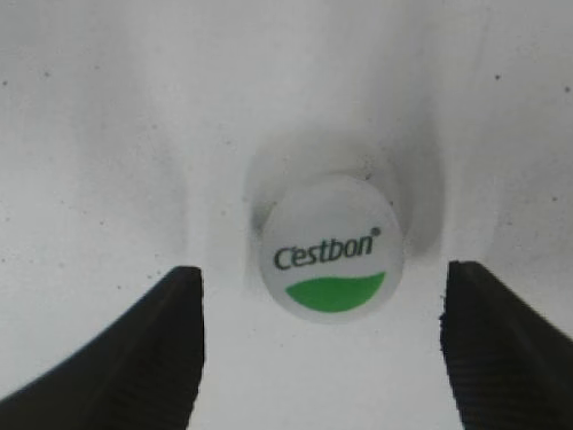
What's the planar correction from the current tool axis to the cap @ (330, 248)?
right by 0.1cm / up by 1.5cm
